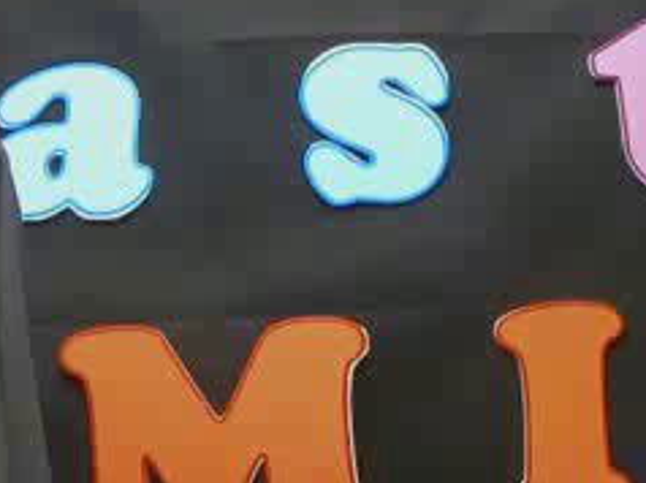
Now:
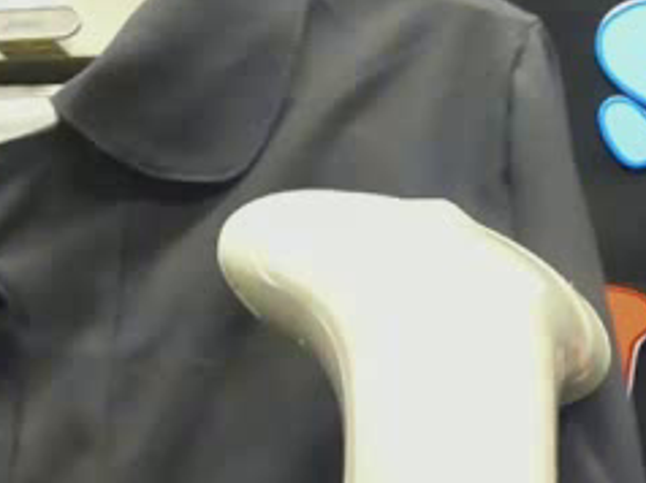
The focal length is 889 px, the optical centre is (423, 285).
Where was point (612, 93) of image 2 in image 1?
[317, 139]
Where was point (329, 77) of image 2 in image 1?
out of view
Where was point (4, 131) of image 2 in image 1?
out of view
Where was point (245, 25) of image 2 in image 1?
out of view
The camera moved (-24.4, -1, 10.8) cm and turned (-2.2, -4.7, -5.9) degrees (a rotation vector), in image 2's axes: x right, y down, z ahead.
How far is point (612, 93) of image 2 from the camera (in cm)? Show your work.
In image 1: (317, 139)
Lens distortion: too large to triangulate
Estimated depth ≈ 102.7 cm
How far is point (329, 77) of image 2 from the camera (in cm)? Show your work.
In image 1: out of view, so can't triangulate
Estimated depth ≈ 32.1 cm
